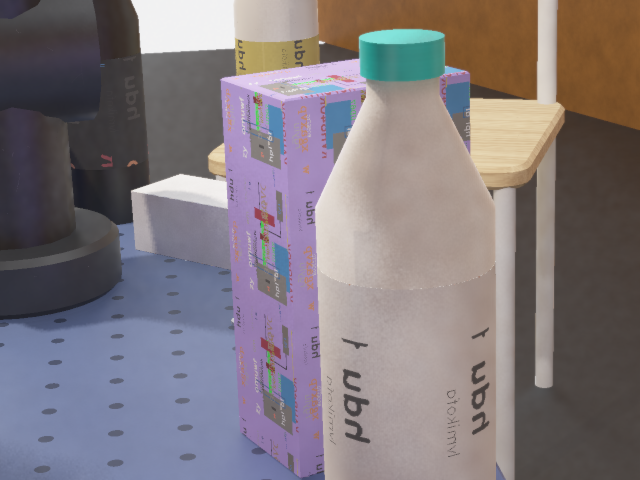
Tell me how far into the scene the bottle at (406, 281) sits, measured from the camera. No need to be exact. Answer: Its depth is about 52 cm.
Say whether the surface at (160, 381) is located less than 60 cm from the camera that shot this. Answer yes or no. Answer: no
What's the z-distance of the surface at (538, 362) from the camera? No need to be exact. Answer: Around 240 cm.
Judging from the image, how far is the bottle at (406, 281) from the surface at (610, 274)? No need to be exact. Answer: roughly 246 cm
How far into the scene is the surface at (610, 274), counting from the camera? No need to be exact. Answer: Maybe 292 cm.
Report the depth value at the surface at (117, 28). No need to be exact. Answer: Somewhere near 101 cm.
